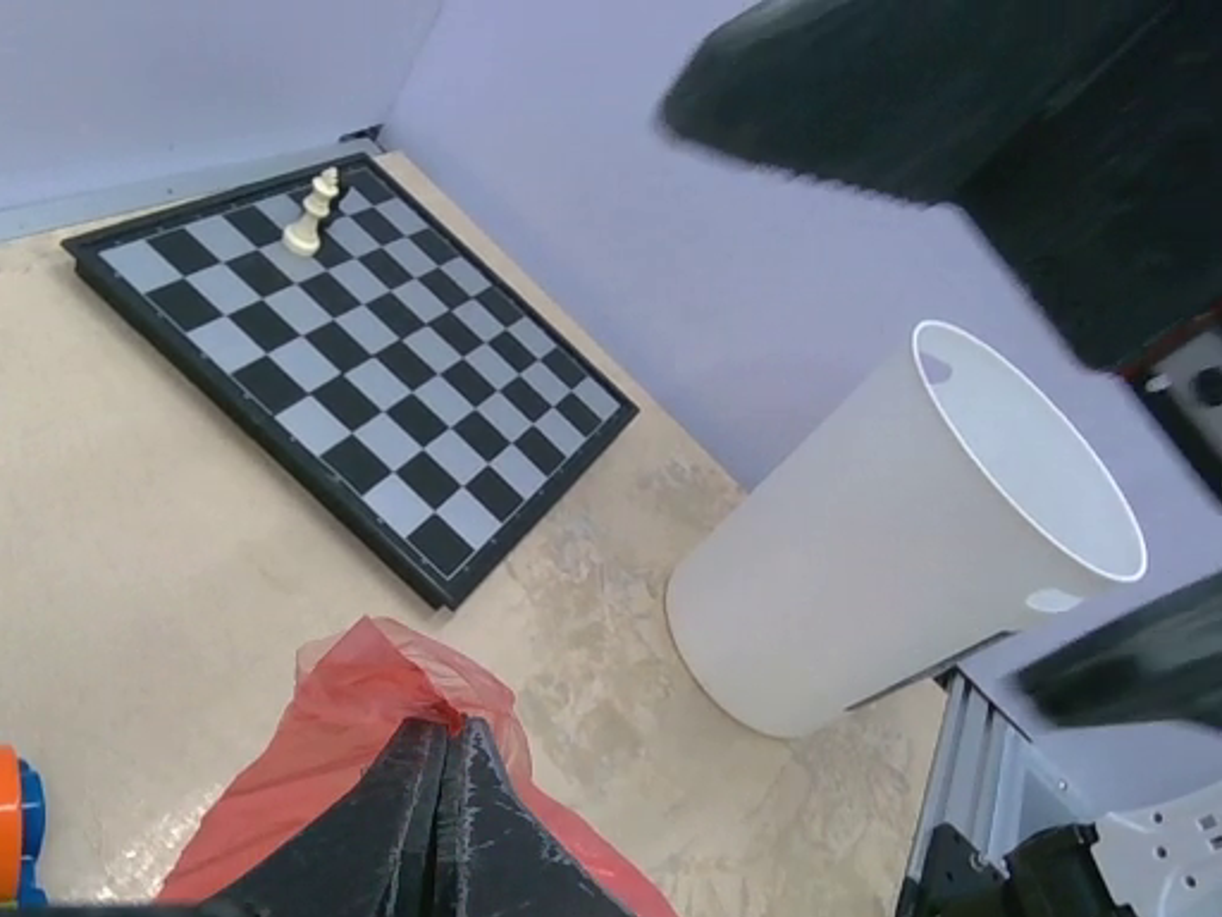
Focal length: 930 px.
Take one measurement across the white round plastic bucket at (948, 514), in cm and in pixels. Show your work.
Physical size ≈ 29.4 cm
Opposite edges: (753, 726), (1063, 416)
Size in pixels = √((1063 - 753)² + (726 - 416)²) = 438 px
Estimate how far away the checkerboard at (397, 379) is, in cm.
63.8
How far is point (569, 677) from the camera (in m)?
0.595
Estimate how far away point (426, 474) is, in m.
0.597
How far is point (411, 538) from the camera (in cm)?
56.0
